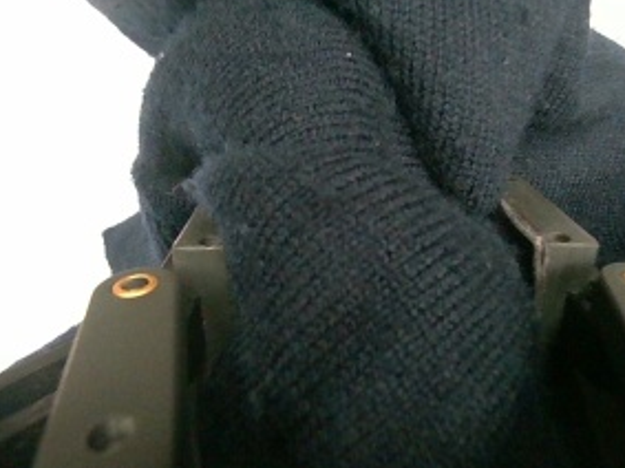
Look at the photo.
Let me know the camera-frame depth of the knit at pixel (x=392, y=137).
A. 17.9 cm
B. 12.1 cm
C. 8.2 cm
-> C
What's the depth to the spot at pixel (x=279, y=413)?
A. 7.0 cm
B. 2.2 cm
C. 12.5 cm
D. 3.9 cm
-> A
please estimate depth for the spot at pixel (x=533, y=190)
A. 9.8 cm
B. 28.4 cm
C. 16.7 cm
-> A
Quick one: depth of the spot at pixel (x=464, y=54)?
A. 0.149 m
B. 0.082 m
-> B
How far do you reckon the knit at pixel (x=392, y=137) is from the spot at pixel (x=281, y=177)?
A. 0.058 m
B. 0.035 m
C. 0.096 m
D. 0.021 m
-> D
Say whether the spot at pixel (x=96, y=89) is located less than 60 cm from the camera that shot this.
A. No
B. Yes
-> B
